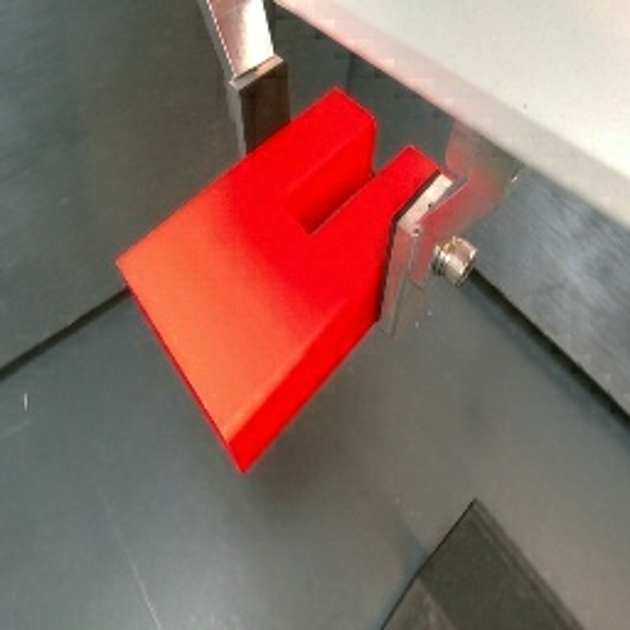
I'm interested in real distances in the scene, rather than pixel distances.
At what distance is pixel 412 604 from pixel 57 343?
22.7 cm

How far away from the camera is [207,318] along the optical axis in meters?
0.116

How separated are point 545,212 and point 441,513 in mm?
164

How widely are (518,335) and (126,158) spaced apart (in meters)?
0.271

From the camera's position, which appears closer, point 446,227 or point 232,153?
point 446,227

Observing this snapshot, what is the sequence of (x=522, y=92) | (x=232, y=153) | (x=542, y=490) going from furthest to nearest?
1. (x=232, y=153)
2. (x=542, y=490)
3. (x=522, y=92)

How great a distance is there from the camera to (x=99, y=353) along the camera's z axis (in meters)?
0.232

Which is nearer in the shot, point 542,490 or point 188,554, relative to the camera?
point 188,554

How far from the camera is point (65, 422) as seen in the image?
211 mm

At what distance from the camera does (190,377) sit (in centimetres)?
10.8

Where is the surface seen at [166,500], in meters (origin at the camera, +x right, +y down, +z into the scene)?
(-0.073, 0.072, 0.197)

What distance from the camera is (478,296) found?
0.273m

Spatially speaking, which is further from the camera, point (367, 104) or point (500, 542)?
point (367, 104)

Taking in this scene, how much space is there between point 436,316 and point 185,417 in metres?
0.170

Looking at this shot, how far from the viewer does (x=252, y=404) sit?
10.5 cm

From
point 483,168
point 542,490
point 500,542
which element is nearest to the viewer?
point 483,168

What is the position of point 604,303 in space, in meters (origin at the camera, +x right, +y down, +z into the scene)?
(0.183, -0.005, 0.235)

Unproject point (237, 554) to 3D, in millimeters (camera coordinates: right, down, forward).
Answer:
(-35, 89, 188)

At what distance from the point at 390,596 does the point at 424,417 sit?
78 millimetres

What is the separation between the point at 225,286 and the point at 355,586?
0.133 metres

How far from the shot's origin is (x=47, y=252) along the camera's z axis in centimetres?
22.2

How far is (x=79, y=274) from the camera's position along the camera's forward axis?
0.231 metres

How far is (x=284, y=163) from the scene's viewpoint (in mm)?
144
